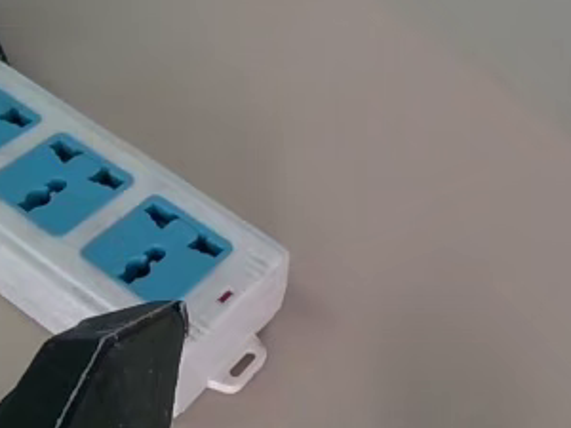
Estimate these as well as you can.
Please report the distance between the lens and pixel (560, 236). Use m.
0.306
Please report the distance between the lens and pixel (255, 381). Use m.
0.241
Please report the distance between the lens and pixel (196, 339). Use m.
0.206
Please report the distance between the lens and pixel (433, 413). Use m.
0.242
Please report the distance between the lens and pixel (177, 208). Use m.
0.233
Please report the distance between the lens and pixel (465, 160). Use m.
0.328
